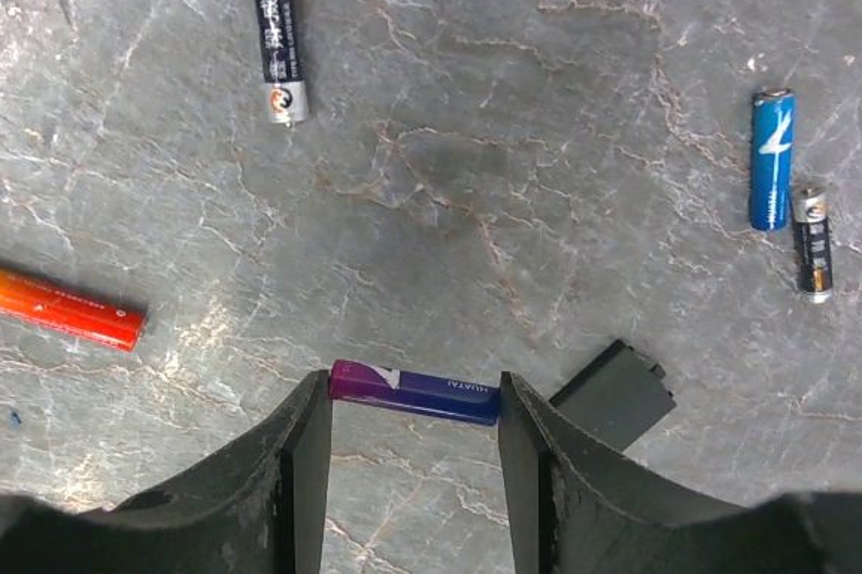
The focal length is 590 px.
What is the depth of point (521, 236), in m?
0.18
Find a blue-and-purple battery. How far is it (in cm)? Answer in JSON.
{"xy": [369, 385], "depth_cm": 14.1}
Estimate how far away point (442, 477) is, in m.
0.21
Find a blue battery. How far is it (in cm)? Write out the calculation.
Location: (773, 125)
Edge pixels: (770, 230), (774, 92)
Apparent size = sqrt((774 - 770)**2 + (230 - 92)**2) = 138 px
Actual size ~ 4.2 cm
Distance from the camera = focal length * actual size / apparent size = 590 * 4.2 / 138 = 18.0 cm
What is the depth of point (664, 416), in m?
0.22
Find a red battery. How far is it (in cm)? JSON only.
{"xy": [6, 292], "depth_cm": 14.1}
